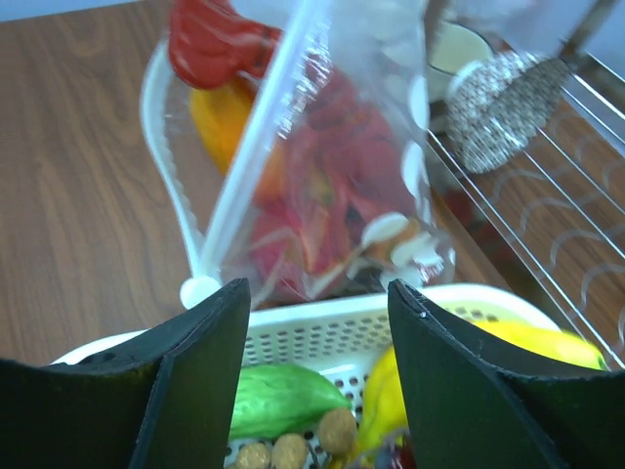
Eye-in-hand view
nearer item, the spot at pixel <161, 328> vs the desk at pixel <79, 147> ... spot at pixel <161, 328>
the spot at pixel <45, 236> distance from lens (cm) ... 34.2
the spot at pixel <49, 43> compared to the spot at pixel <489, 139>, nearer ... spot at pixel <489, 139>
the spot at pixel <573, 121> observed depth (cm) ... 43.5
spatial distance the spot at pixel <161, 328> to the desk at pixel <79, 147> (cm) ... 38.4
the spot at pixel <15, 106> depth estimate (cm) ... 41.1
